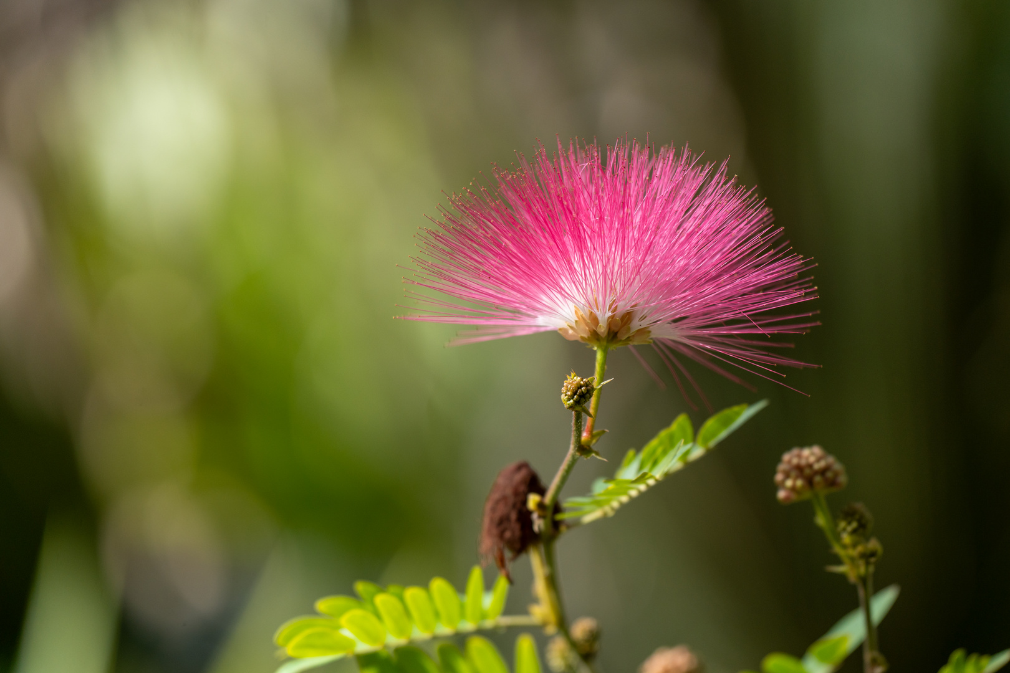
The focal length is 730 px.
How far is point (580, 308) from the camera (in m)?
0.096
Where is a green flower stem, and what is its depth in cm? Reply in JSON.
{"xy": [563, 473], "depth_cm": 8.6}
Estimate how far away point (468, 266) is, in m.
0.100
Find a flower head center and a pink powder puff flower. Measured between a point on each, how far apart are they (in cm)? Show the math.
Flower head center: at (606, 328), depth ≈ 9.4 cm
Pink powder puff flower: at (617, 258), depth ≈ 9.3 cm
Offset across the image ≈ 0.9 cm
Depth offset = 9.4 - 9.3 = 0.1 cm
Straight-line distance = √(offset across the image² + depth offset²) = √(0.9² + 0.1²) = 0.9 cm
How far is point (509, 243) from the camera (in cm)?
9.6
